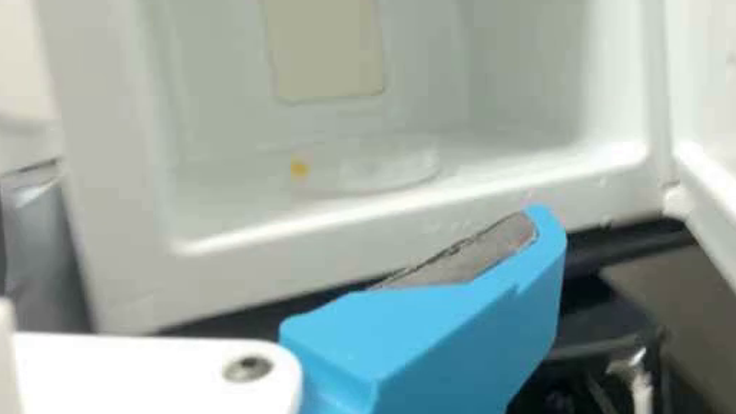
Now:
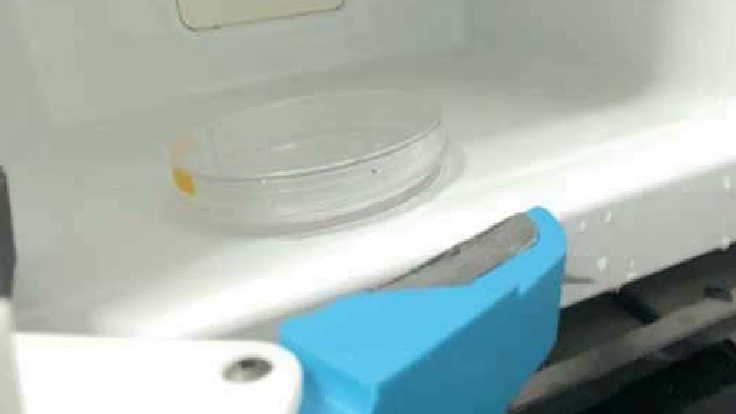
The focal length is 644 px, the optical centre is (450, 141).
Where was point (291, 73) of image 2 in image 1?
[347, 135]
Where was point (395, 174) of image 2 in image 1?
[411, 169]
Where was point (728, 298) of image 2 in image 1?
[600, 251]
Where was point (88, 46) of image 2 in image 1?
[216, 112]
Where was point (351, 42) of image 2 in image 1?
[390, 115]
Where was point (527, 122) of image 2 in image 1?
[497, 156]
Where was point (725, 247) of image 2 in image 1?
[603, 223]
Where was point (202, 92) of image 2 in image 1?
[287, 146]
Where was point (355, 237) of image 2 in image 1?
[388, 196]
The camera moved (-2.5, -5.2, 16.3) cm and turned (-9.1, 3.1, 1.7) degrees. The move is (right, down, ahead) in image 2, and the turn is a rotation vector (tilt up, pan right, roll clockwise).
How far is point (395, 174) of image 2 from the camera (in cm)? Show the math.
Match in image 1: (411, 169)
Lens distortion: small
With the camera's turn undone = (411, 169) rotated by (9.1, -3.1, -1.7) degrees = (375, 68)
Shift in y = 68 - 174 = -106 px
Pixels from centre = 68 - 141 = -73 px
Depth = (focal length * move down - pixels from centre * move ahead) / shift = (644 * (-5.2) - (-73) * 16.3) / (-106) = (-3348.8 - (-1189.9)) / (-106) = -2158.9 / (-106) = 20.4 cm
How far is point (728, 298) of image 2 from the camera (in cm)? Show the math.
Match in image 1: (600, 251)
Lens distortion: small
With the camera's turn undone = (600, 251) rotated by (9.1, -3.1, -1.7) degrees = (563, 143)
Shift in x = 563 - 728 = -165 px
Pixels from centre = 563 - 450 = 113 px
Depth = (focal length * move right - pixels from centre * move ahead) / shift = (644 * (-2.5) - 113 * 16.3) / (-165) = (-1610 - 1841.9) / (-165) = -3451.9 / (-165) = 20.9 cm
